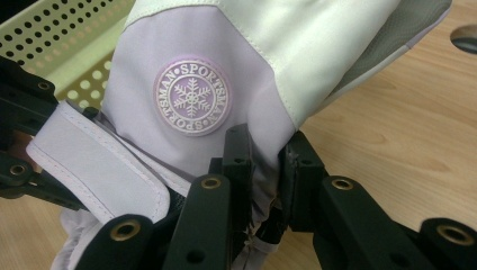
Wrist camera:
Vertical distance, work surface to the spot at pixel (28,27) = 6.4 cm.
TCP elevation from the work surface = 11.6 cm.
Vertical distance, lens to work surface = 21.5 cm.
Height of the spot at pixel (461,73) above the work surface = 0.0 cm.
